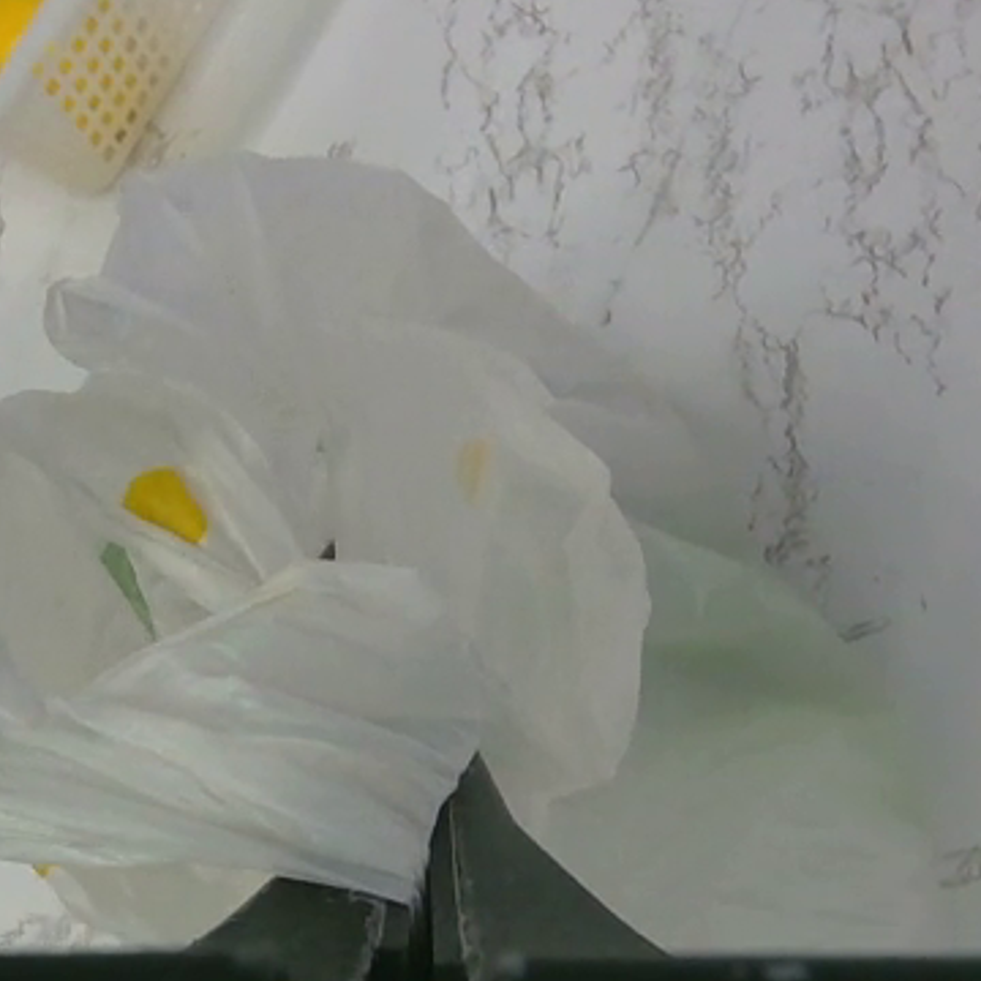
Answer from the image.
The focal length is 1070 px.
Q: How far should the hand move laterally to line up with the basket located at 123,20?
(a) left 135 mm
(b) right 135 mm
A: a
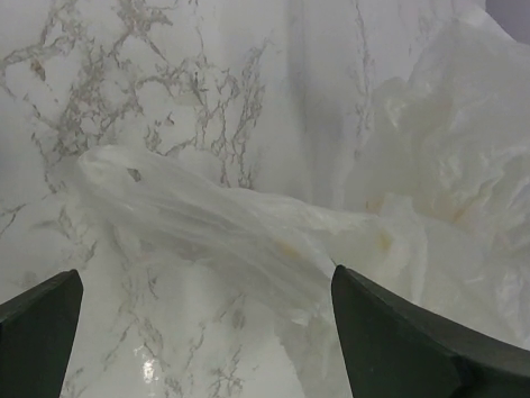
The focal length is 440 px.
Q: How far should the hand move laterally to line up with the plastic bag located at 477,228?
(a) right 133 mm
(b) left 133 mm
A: a
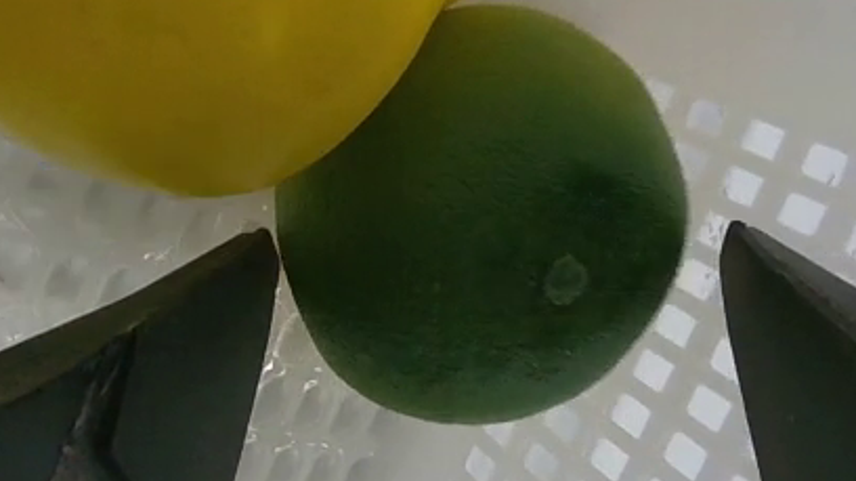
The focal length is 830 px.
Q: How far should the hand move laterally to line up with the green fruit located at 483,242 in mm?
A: Left 1 mm.
